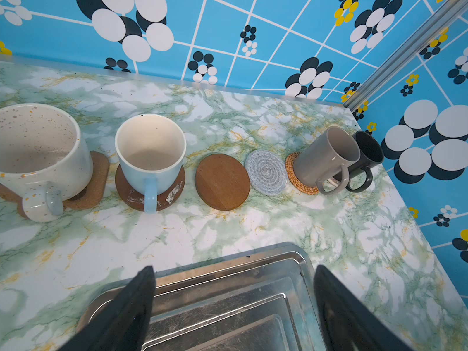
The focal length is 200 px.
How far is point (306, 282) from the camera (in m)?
0.348
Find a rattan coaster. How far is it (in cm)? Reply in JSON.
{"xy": [294, 178], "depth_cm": 45.3}
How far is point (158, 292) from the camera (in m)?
0.268
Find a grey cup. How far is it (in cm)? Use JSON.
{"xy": [323, 158], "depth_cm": 38.4}
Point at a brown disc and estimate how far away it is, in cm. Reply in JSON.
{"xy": [128, 194], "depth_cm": 30.6}
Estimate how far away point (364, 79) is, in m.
0.677
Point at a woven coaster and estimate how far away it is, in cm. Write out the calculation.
Position in the image: (265, 172)
Edge pixels: (258, 149), (276, 195)
Apparent span = sqrt((276 - 258)**2 + (195 - 149)**2) = 49 px
Physical span ~ 10.5 cm
Depth = focal length * physical span / apparent span = 200 * 10.5 / 49 = 42.9 cm
